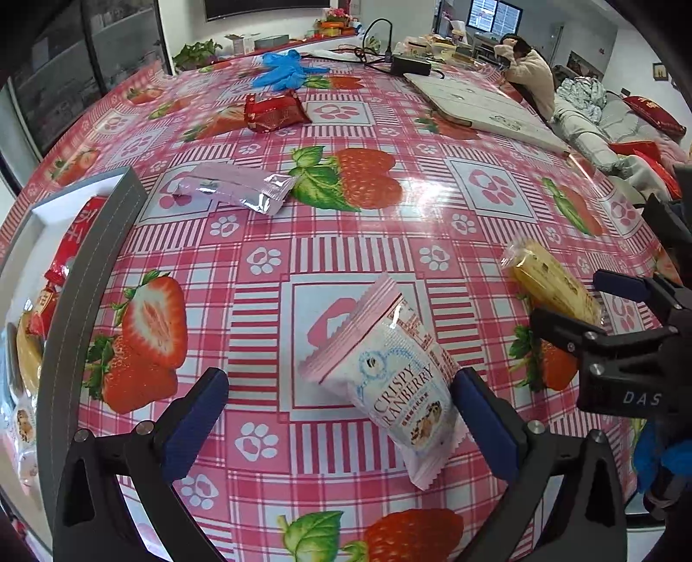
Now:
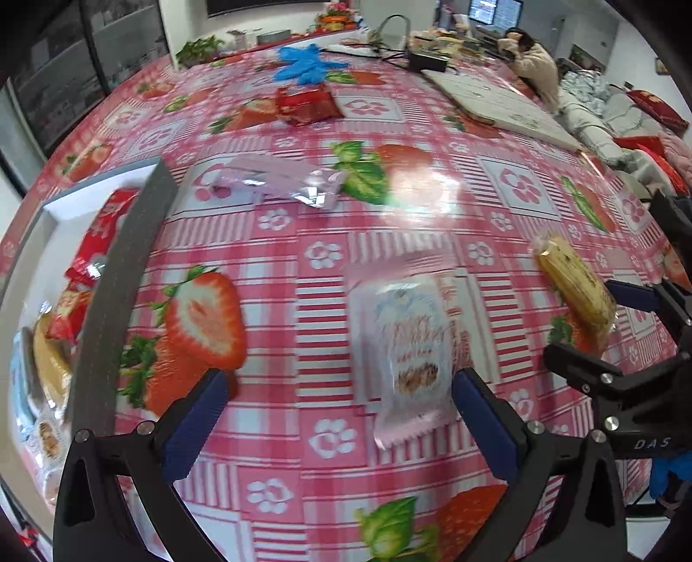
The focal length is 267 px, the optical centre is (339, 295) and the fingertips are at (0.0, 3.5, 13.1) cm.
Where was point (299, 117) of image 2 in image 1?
[265, 124]
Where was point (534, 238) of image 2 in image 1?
[504, 244]
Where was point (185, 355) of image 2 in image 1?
[136, 353]
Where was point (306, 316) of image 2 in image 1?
[241, 321]
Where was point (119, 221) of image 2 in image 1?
[90, 228]
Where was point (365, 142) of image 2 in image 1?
[327, 146]
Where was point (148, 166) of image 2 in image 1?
[118, 175]
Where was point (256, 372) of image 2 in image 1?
[192, 373]
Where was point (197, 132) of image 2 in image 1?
[172, 140]
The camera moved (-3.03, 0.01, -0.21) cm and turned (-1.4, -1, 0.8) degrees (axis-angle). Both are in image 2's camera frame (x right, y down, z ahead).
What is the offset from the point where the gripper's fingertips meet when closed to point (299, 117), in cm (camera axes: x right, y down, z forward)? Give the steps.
Same point in image 1: (265, 124)
Lens distortion: too large to triangulate
Depth by eye ≈ 20.2 cm
Right of the camera ≈ -3.7 cm
Down from the camera ≈ -16.2 cm
From the fingertips = (right, down, depth) − fingertips = (-3.7, -16.2, 20.2) − (0.0, 3.5, 13.1) = (-3.7, -19.7, 7.1) cm
Would closing now pinch that exact spot? no
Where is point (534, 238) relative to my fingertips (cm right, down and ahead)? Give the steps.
Same point in image 1: (504, 244)
Lens distortion: too large to triangulate
Depth by eye ≈ 15.6 cm
Right of the camera ≈ 14.5 cm
Down from the camera ≈ -4.3 cm
From the fingertips = (right, down, depth) − fingertips = (14.5, -4.3, 15.6) − (0.0, 3.5, 13.1) = (14.5, -7.8, 2.5) cm
Would closing now pinch that exact spot? no
